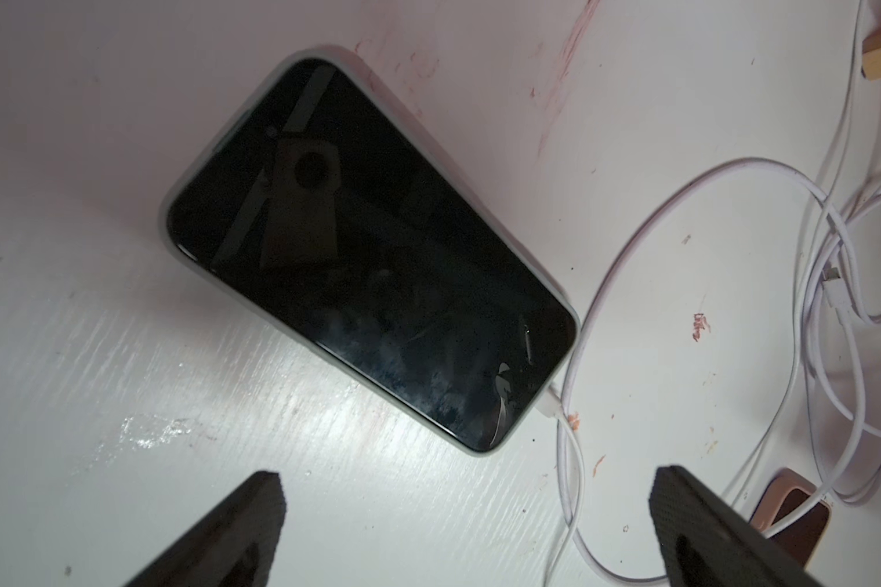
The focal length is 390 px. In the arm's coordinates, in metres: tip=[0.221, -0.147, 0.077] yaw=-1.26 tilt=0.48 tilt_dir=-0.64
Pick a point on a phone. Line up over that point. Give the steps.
Phone: pixel (319, 213)
Spot straight below the gripper: (408, 377)
Error right in the image ≈ -0.028 m
Error up in the image ≈ 0.058 m
Image right, in the arm's axes = (cos(yaw), sin(yaw)) = (cos(-1.26), sin(-1.26)) = (0.306, -0.952)
Image up, in the arm's axes = (-sin(yaw), cos(yaw)) = (0.952, 0.306)
Move = error right · image right + error up · image up = -0.028 · (0.306, -0.952) + 0.058 · (0.952, 0.306) = (0.047, 0.044) m
Goal = tip + move = (0.221, -0.147) + (0.047, 0.044) = (0.268, -0.103) m
Length of the move = √(0.047² + 0.044²) = 0.064 m
Lined up before moving (within 0.02 m)? 0.064 ≥ 0.02, so no
